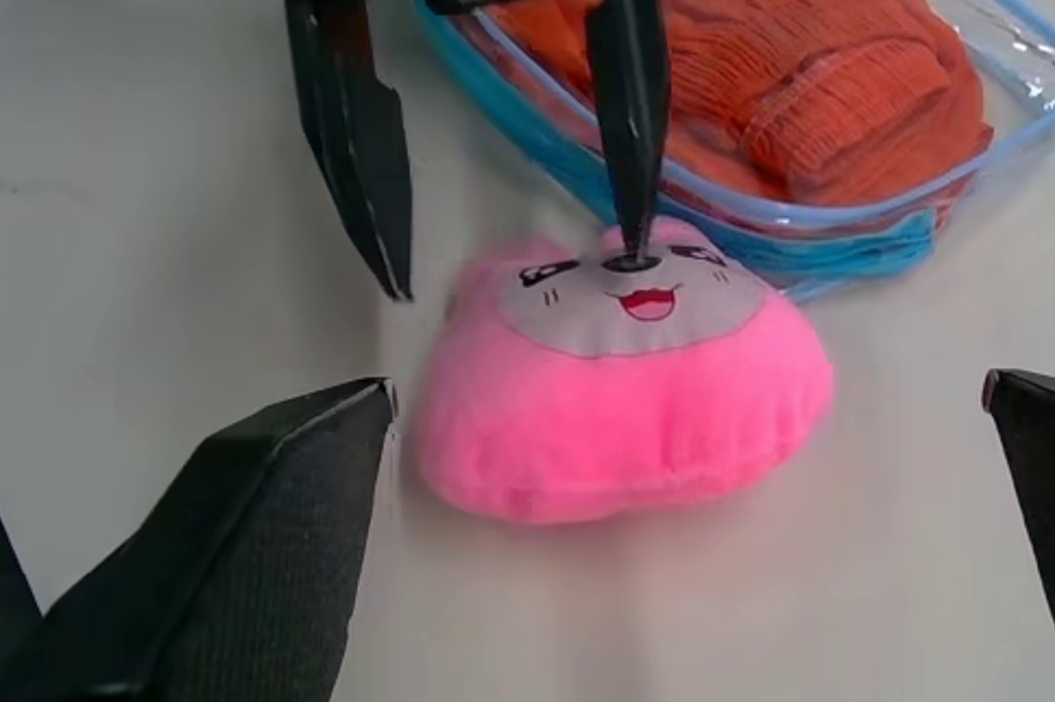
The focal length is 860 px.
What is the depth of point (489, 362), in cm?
18.1
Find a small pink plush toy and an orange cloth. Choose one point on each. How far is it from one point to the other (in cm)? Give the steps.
Small pink plush toy: at (626, 400), depth ≈ 17.8 cm
Orange cloth: at (787, 7), depth ≈ 30.2 cm
Offset in the image plane ≈ 13.9 cm
Depth offset = 30.2 − 17.8 = 12.4 cm
Distance = √(offset in the image plane² + depth offset²) = √(13.9² + 12.4²) = 18.6 cm
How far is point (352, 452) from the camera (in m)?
0.09
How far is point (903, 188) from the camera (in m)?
0.27
